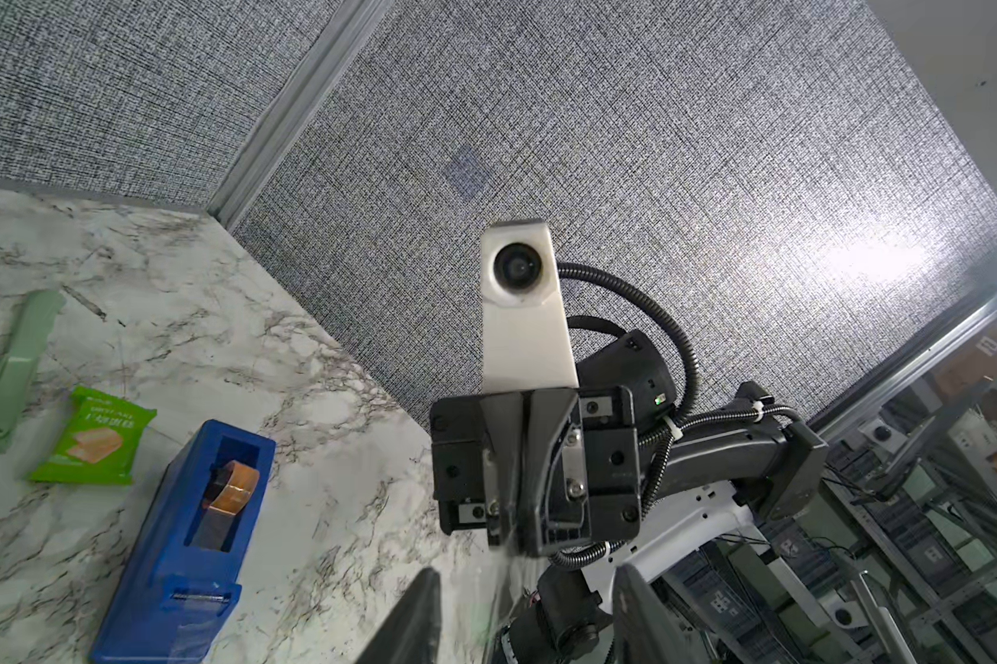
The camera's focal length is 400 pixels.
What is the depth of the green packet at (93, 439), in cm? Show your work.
Real size ≈ 6.9 cm
Edges: (78, 482), (110, 395)
Size in pixels = sqrt((110 - 78)^2 + (482 - 395)^2) = 93 px
Distance from the camera = focal length * real size / size in pixels = 400 * 6.9 / 93 = 29.7 cm
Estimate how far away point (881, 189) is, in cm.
63.7
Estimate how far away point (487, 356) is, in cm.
17.7
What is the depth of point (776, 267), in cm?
67.0
